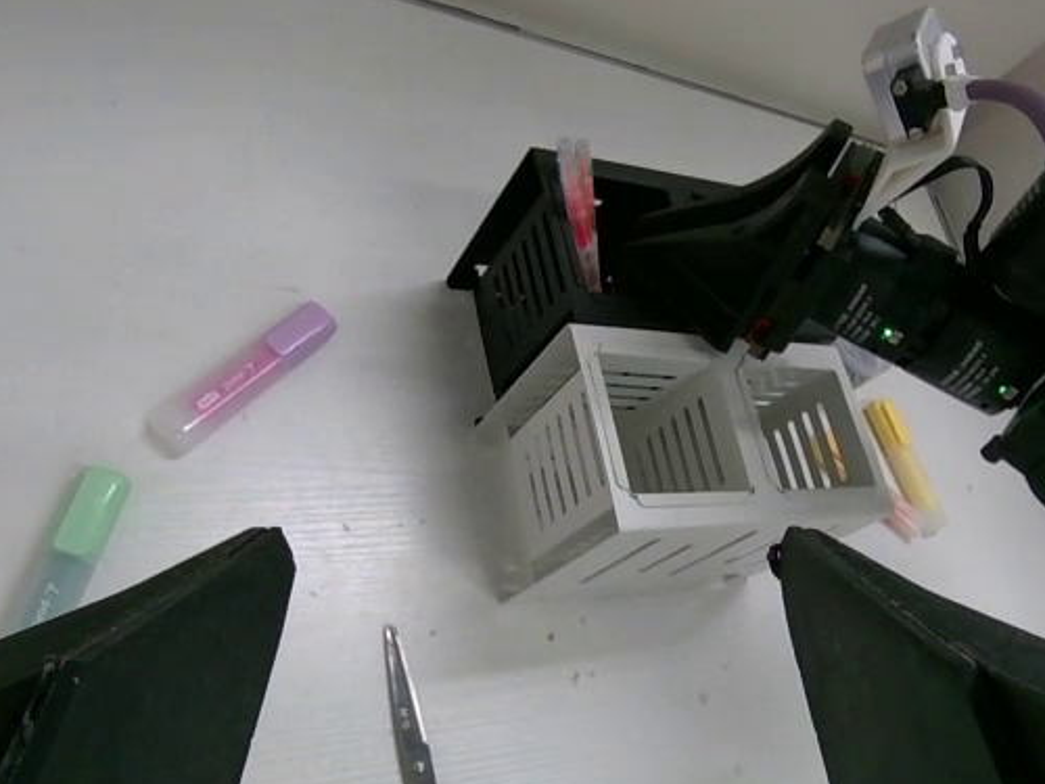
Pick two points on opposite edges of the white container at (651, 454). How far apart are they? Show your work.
Actual size: about 21.9 cm
Edge pixels: (489, 473), (863, 428)
Size in pixels = sqrt((863 - 489)^2 + (473 - 428)^2) = 377 px
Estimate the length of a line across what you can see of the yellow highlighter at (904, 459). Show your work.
Actual size: about 12.0 cm
Edge pixels: (877, 399), (937, 532)
Size in pixels = sqrt((937 - 877)^2 + (532 - 399)^2) = 146 px
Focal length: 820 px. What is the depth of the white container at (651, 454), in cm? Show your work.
Distance from the camera = focal length * actual size / size in pixels = 820 * 21.9 / 377 = 47.6 cm
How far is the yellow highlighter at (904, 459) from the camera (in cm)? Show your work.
Distance from the camera = focal length * actual size / size in pixels = 820 * 12.0 / 146 = 67.4 cm
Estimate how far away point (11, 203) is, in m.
0.418
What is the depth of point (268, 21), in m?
0.547
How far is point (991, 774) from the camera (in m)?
0.078
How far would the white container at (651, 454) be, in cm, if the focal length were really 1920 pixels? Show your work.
Distance from the camera = focal length * actual size / size in pixels = 1920 * 21.9 / 377 = 111.5 cm
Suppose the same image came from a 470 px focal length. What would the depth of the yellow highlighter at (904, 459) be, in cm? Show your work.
Distance from the camera = focal length * actual size / size in pixels = 470 * 12.0 / 146 = 38.6 cm
